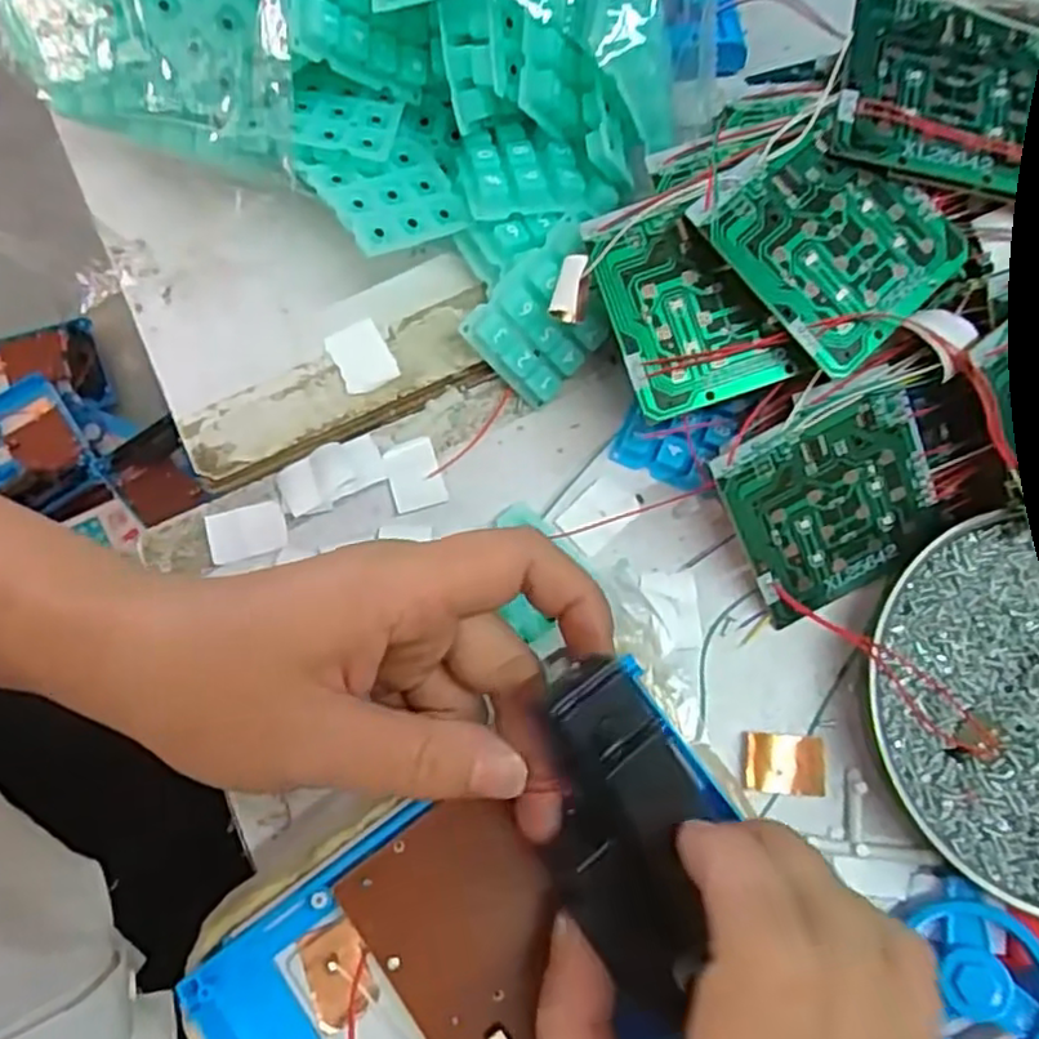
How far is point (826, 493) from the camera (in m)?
0.285
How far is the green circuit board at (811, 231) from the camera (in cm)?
26.4
